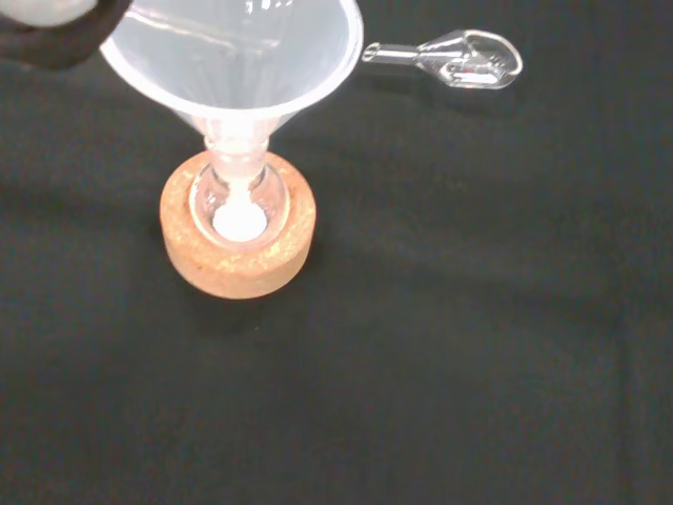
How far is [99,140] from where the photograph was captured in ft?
1.213

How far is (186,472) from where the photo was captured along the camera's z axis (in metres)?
0.296

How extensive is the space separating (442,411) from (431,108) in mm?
200

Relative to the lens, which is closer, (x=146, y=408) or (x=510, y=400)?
(x=146, y=408)

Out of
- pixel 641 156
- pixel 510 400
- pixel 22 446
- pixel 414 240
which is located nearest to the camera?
pixel 22 446

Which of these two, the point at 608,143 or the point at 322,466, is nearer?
the point at 322,466

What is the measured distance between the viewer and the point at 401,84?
1.406ft

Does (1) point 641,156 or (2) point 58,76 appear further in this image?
(1) point 641,156

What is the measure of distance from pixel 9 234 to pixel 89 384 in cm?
9.3

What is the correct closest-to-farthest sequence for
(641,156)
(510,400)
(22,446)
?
(22,446), (510,400), (641,156)

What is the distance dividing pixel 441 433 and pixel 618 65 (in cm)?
31.2

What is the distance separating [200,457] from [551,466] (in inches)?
6.81

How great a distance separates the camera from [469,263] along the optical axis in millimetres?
372

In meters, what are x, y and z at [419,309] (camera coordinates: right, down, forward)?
(0.044, 0.031, 0.353)

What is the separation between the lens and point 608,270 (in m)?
0.386

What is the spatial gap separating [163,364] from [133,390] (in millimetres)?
18

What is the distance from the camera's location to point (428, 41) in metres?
0.452

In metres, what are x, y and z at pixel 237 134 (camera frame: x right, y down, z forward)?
(-0.039, -0.045, 0.242)

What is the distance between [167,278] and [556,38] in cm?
33.2

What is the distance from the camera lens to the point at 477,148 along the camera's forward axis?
41.4cm

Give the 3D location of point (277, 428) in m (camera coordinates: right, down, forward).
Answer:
(-0.030, 0.085, 0.311)

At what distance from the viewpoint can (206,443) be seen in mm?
303

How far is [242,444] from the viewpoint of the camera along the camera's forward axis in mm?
305
